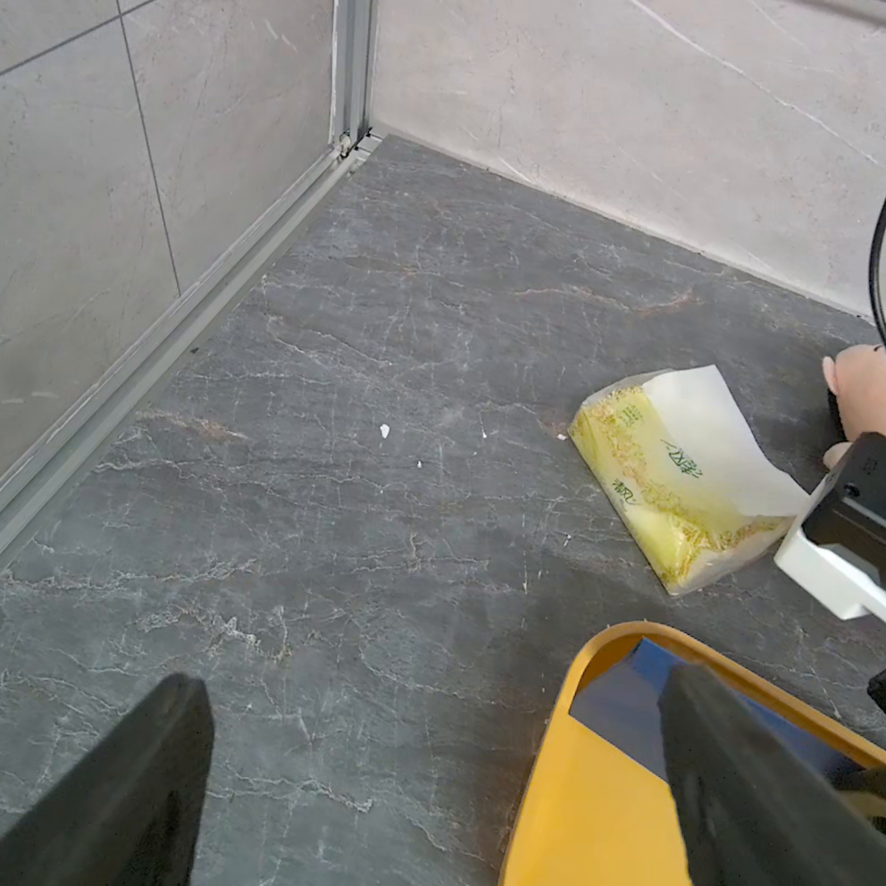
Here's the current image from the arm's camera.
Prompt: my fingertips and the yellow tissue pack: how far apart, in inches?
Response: 12.5 inches

